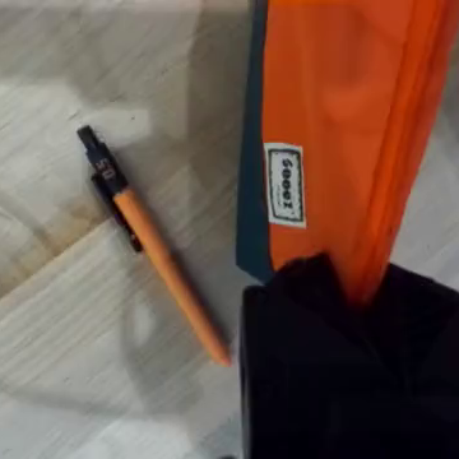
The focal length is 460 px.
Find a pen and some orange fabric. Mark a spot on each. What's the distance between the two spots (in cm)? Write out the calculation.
Pen: at (111, 182), depth ≈ 21.7 cm
Orange fabric: at (355, 61), depth ≈ 16.5 cm
Gap in the image plane ≈ 10.7 cm
Depth gap = 21.7 − 16.5 = 5.2 cm
Distance = √(gap in the image plane² + depth gap²) = √(10.7² + 5.2²) = 11.9 cm
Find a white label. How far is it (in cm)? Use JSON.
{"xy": [281, 186], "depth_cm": 20.7}
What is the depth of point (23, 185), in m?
0.216
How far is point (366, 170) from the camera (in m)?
0.166
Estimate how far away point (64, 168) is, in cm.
21.9
